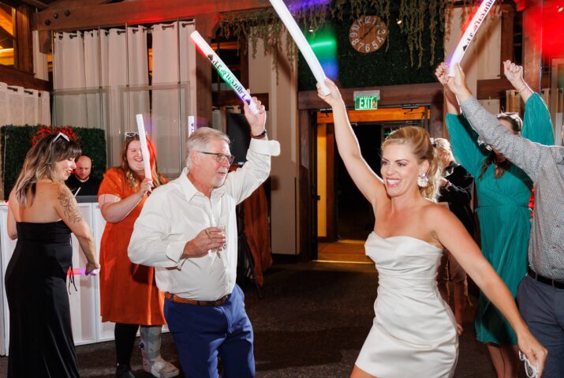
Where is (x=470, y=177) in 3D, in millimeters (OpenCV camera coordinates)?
(1550, -95, 4456)

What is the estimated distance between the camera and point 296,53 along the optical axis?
7.67 meters

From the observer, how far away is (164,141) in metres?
7.48

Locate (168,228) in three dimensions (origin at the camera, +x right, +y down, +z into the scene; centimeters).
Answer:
(-47, 16, 214)

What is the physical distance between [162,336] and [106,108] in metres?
4.54

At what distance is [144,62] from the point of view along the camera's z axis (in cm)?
784

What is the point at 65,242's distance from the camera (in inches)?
104

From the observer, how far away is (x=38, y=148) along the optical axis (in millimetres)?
2574

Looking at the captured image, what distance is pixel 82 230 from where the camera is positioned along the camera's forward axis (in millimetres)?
2595

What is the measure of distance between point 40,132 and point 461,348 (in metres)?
5.00

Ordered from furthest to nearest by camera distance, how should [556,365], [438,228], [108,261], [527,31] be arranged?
[527,31], [108,261], [556,365], [438,228]

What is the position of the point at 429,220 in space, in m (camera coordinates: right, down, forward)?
(0.49, 0.11, 1.78)

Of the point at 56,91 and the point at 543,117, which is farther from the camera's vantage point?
the point at 56,91

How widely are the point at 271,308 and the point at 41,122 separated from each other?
4.80 m

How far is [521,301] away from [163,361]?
2322mm

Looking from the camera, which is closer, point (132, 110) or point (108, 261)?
point (108, 261)

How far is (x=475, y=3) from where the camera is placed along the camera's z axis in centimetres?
618

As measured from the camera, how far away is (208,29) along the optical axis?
6.82 metres

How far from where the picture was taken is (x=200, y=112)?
699 cm

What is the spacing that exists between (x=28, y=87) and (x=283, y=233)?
4370mm

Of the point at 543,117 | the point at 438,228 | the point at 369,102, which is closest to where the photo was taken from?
the point at 438,228

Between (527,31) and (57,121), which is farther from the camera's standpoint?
(57,121)

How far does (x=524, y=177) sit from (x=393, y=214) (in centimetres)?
132
